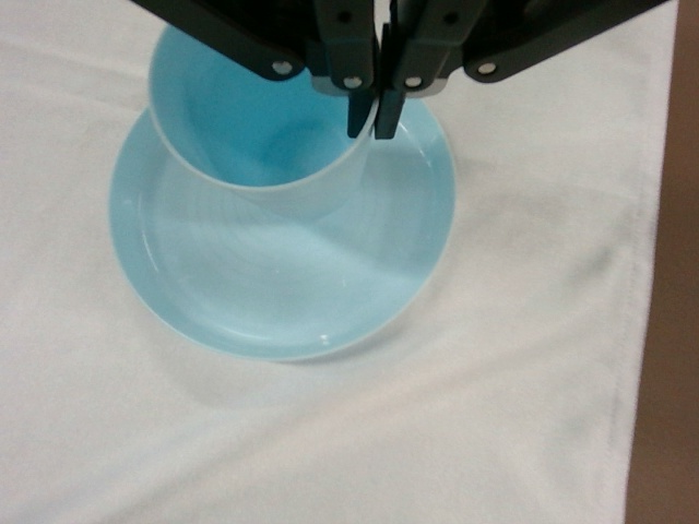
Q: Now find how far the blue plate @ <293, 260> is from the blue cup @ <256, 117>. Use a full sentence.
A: Measured in 3D, the distance from the blue cup @ <256, 117> to the blue plate @ <293, 260> is 7.5 centimeters.
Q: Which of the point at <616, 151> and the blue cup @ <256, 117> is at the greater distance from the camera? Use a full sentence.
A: Measured from the camera, the farther of the point at <616, 151> and the blue cup @ <256, 117> is the point at <616, 151>.
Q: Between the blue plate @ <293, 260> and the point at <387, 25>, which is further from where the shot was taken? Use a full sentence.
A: Of the point at <387, 25> and the blue plate @ <293, 260>, the more distant from the viewpoint is the blue plate @ <293, 260>.
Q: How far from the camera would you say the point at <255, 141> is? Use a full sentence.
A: Seen from the camera, the point at <255, 141> lies at a depth of 21.1 centimeters.
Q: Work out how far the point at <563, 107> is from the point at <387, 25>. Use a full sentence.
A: The distance of the point at <563, 107> from the point at <387, 25> is about 17.6 centimeters.
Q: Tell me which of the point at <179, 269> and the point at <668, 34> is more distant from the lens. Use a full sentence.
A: As for the point at <179, 269> and the point at <668, 34>, the farther away is the point at <668, 34>.
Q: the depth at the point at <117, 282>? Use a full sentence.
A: The estimated depth of the point at <117, 282> from the camera is 23.3 centimeters.
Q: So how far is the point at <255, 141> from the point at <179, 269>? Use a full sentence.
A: The distance separating the point at <255, 141> and the point at <179, 269> is roughly 8.1 centimeters.
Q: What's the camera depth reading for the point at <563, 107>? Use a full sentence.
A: The range from the camera to the point at <563, 107> is 25.7 centimeters.
